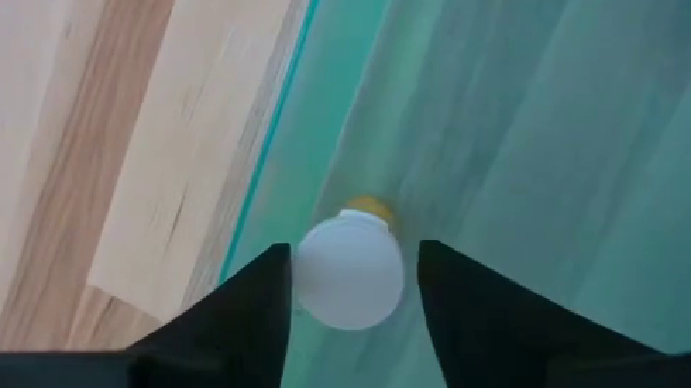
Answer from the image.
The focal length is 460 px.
Q: Camera distance of the surface at (148, 48)?
A: Around 17.9 centimeters.
Q: quick q: the white-capped medicine bottle located at (347, 267) farther from cam than the surface at (545, 191)? True or false?
A: False.
Q: For the log: distance between the white-capped medicine bottle located at (347, 267) and the surface at (113, 194)?
A: Around 12.7 centimeters.
Q: what is distance between the surface at (349, 146) and the surface at (680, 350)
A: Around 13.4 centimeters.
Q: If I'm looking through this camera, how far away is the surface at (680, 350)?
A: Around 16.6 centimeters.
Q: Depth estimate for the surface at (68, 127), please.
A: Around 18.9 centimeters.
